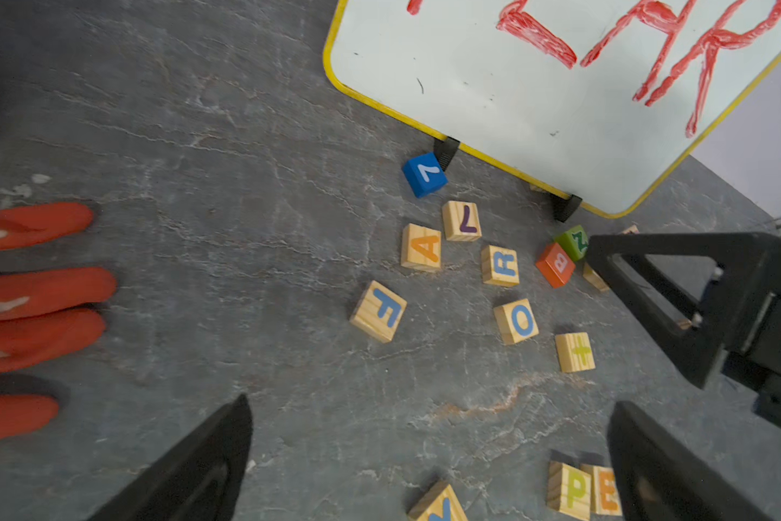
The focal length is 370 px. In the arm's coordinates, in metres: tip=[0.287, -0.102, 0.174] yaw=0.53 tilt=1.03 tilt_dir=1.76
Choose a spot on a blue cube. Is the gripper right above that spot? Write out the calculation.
Blue cube: at (422, 172)
Spot straight below the gripper: (287, 420)
Offset right in the image: about 0.082 m
Offset up in the image: about 0.180 m
Image right, in the arm's axes = (cos(yaw), sin(yaw)) = (cos(0.53), sin(0.53)) = (0.863, 0.506)
Image up, in the arm's axes = (-sin(yaw), cos(yaw)) = (-0.506, 0.863)
Move = offset right * image right + offset up * image up = 0.082 * (0.863, 0.506) + 0.180 * (-0.506, 0.863) = (-0.020, 0.197) m
Target = tip + move = (0.287, -0.102) + (-0.020, 0.197) = (0.267, 0.095) m
Distance to move = sqrt((-0.020)^2 + 0.197^2) = 0.198 m
Lined up (within 0.02 m)? 0.198 >= 0.02, so no
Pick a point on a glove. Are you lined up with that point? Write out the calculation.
Glove: at (21, 330)
Spot straight below the gripper: (287, 420)
Offset right in the image: about -0.132 m
Offset up in the image: about 0.037 m
Image right, in the arm's axes = (cos(yaw), sin(yaw)) = (cos(0.53), sin(0.53)) = (0.863, 0.506)
Image up, in the arm's axes = (-sin(yaw), cos(yaw)) = (-0.506, 0.863)
Move = offset right * image right + offset up * image up = -0.132 * (0.863, 0.506) + 0.037 * (-0.506, 0.863) = (-0.133, -0.035) m
Target = tip + move = (0.287, -0.102) + (-0.133, -0.035) = (0.154, -0.137) m
Distance to move = sqrt((-0.133)^2 + (-0.035)^2) = 0.138 m
Lined up (within 0.02 m)? 0.138 >= 0.02, so no
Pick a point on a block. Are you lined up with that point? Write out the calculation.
Block: at (379, 310)
Spot straight below the gripper: (287, 420)
Offset right in the image: about 0.050 m
Offset up in the image: about 0.065 m
Image right, in the arm's axes = (cos(yaw), sin(yaw)) = (cos(0.53), sin(0.53)) = (0.863, 0.506)
Image up, in the arm's axes = (-sin(yaw), cos(yaw)) = (-0.506, 0.863)
Move = offset right * image right + offset up * image up = 0.050 * (0.863, 0.506) + 0.065 * (-0.506, 0.863) = (0.010, 0.081) m
Target = tip + move = (0.287, -0.102) + (0.010, 0.081) = (0.297, -0.021) m
Distance to move = sqrt(0.010^2 + 0.081^2) = 0.082 m
Lined up (within 0.02 m)? 0.082 >= 0.02, so no
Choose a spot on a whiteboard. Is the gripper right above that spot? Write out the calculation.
Whiteboard: at (473, 81)
Spot straight below the gripper: (287, 420)
Offset right in the image: about 0.101 m
Offset up in the image: about 0.240 m
Image right, in the arm's axes = (cos(yaw), sin(yaw)) = (cos(0.53), sin(0.53)) = (0.863, 0.506)
Image up, in the arm's axes = (-sin(yaw), cos(yaw)) = (-0.506, 0.863)
Move = offset right * image right + offset up * image up = 0.101 * (0.863, 0.506) + 0.240 * (-0.506, 0.863) = (-0.034, 0.258) m
Target = tip + move = (0.287, -0.102) + (-0.034, 0.258) = (0.253, 0.156) m
Distance to move = sqrt((-0.034)^2 + 0.258^2) = 0.260 m
Lined up (within 0.02 m)? 0.260 >= 0.02, so no
